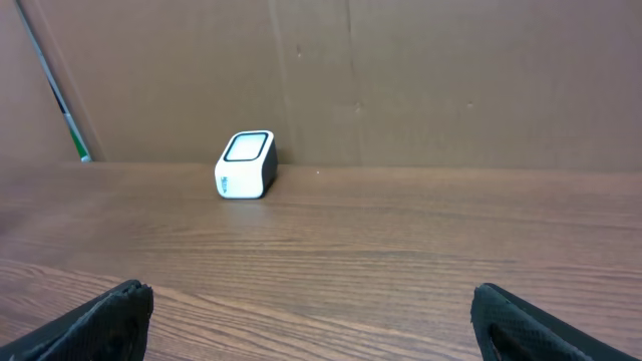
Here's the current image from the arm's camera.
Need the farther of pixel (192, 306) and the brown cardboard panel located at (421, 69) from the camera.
brown cardboard panel located at (421, 69)
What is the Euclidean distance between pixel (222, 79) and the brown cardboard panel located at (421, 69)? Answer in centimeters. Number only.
40.5
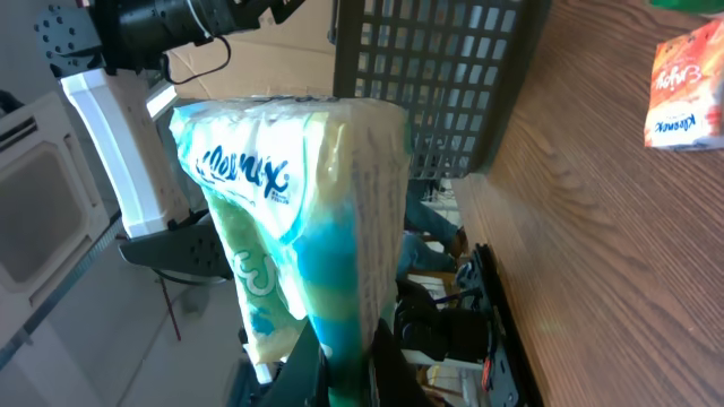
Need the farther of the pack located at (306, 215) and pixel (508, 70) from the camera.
pixel (508, 70)
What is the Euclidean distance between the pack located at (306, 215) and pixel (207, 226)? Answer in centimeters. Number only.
37.8
